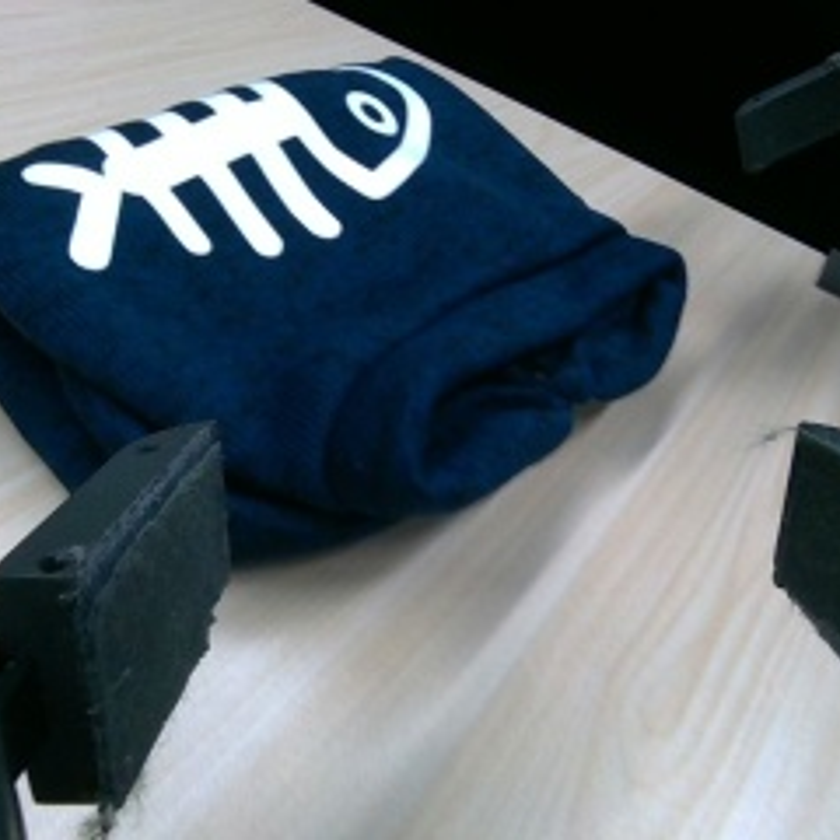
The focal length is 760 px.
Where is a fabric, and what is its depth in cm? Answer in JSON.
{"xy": [295, 264], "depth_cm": 21.8}
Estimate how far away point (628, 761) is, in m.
0.171
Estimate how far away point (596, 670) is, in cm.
18.6
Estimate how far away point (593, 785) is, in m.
0.166
